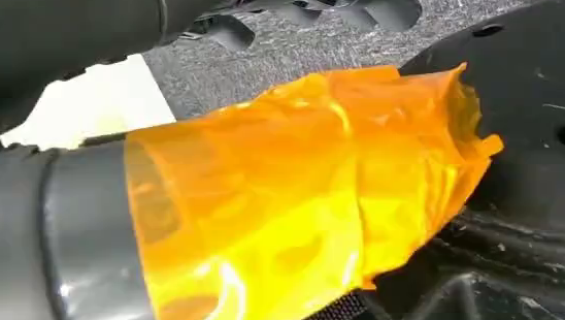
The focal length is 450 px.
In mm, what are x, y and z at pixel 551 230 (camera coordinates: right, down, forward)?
(40, 10, 63)

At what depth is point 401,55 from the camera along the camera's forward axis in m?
0.659

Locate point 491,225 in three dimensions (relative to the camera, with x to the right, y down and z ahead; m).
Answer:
(0.034, 0.011, 0.070)

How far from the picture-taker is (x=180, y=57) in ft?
3.069

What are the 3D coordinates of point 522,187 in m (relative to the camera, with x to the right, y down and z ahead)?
(0.039, 0.004, 0.070)

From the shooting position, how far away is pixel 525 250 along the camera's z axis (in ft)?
0.215

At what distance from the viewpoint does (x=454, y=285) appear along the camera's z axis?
70 millimetres

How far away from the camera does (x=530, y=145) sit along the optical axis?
0.075 metres

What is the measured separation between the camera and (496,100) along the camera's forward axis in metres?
0.089

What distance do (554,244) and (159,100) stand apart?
0.995 metres

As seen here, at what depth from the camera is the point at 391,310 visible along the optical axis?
72 millimetres

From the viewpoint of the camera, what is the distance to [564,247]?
0.062 metres

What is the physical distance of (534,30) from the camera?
0.351 feet
